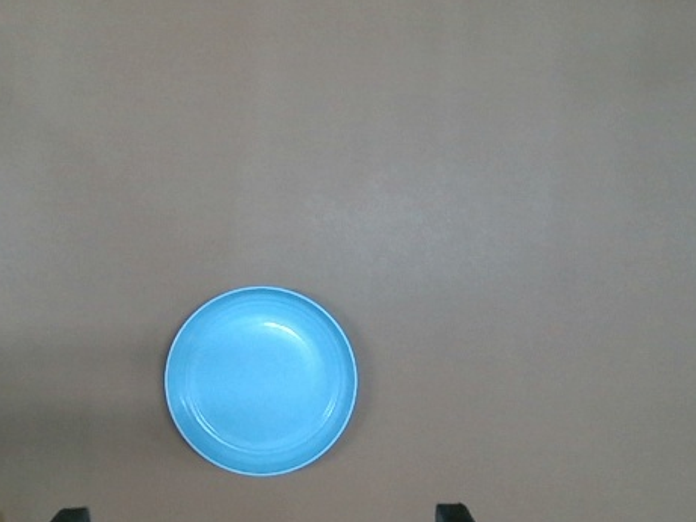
From the viewpoint of this photo, the surface at (221, 133) is 619 mm away.
A string stretched from the surface at (521, 89) to the surface at (296, 433) would measure 438 mm.
The scene depth at the surface at (639, 323) is 654 mm.
The depth of the surface at (521, 89) is 650 mm.
Along the camera's viewing axis, the surface at (171, 377) is 585 mm out.
In this image, the depth of the surface at (585, 513) is roughly 643 mm.
The distance from the camera to the surface at (296, 433) is 608 mm.
